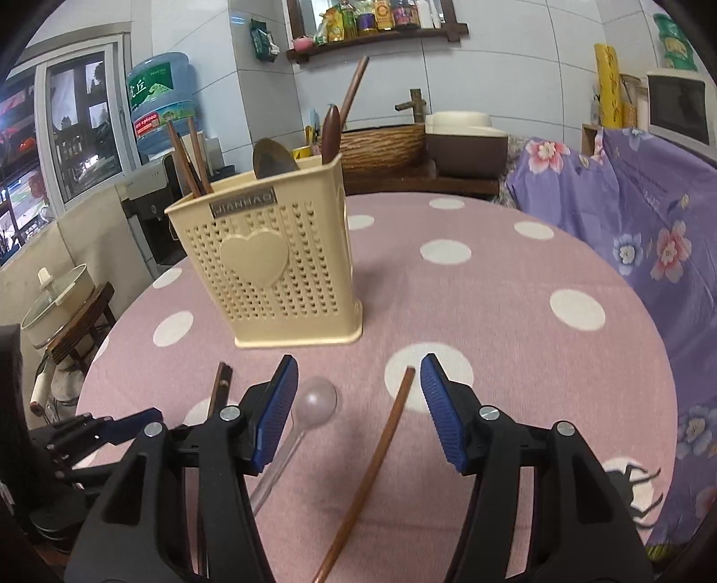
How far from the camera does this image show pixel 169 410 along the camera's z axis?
0.650 feet

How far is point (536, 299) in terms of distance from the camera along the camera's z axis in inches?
9.90

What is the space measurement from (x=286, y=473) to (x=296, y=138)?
4.091 ft

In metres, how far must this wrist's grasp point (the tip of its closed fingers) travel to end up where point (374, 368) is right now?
0.096

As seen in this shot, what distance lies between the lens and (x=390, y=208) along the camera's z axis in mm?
524

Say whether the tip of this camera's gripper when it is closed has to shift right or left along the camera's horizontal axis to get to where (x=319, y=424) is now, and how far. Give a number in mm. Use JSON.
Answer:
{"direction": "left", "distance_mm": 30}

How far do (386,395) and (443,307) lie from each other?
114 mm

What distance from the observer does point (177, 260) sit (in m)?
0.925

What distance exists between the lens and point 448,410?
8.3 cm

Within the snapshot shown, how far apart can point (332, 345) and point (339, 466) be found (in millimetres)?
115

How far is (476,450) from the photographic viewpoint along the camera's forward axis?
0.064m

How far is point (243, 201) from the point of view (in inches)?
6.65

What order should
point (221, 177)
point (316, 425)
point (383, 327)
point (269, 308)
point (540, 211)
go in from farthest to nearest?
1. point (221, 177)
2. point (540, 211)
3. point (383, 327)
4. point (269, 308)
5. point (316, 425)

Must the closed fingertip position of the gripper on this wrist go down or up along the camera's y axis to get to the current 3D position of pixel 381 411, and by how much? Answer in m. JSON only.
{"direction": "down", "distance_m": 0.052}

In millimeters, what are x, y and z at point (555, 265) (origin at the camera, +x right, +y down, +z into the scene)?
(259, -32, 295)

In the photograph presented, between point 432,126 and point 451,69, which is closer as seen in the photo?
point 432,126

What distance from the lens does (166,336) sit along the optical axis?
0.293 meters

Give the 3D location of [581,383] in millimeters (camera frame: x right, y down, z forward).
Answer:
(182, 76, 161)

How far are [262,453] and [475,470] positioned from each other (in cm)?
6.2

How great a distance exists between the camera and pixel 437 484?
0.438 ft

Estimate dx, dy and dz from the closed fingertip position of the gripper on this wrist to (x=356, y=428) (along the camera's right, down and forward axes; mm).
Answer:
(-3, 62, 48)

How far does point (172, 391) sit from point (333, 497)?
193 millimetres

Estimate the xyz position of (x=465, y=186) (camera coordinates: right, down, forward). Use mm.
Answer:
(287, -276, 667)

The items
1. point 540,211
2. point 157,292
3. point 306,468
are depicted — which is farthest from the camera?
point 540,211

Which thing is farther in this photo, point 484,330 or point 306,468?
point 484,330

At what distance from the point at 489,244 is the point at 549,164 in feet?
1.460
